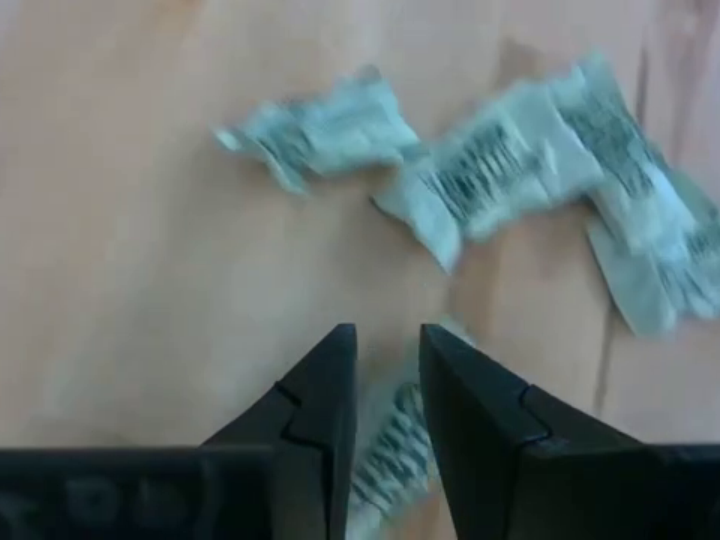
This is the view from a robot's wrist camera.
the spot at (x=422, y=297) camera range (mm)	126
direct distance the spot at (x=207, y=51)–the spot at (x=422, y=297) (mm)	90
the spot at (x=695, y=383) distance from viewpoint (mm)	129
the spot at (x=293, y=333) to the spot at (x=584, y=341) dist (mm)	75
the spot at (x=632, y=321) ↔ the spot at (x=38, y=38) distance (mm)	177
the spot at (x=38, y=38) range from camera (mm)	131
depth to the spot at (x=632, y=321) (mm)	128
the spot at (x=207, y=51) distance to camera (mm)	135
